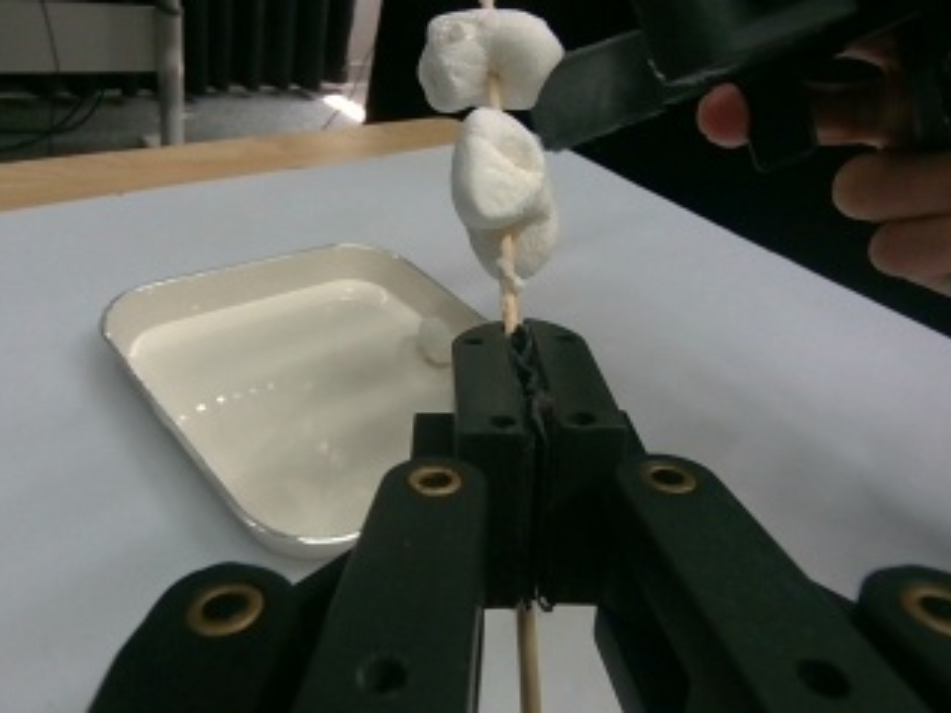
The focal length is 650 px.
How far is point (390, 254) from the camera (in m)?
0.338
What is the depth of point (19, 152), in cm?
158.4
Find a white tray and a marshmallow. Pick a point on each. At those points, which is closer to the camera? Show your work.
White tray: at (283, 372), depth ≈ 27.5 cm
Marshmallow: at (497, 155), depth ≈ 9.5 cm
Compare the depths: 9.5 < 27.5
Answer: marshmallow
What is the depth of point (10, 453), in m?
0.215
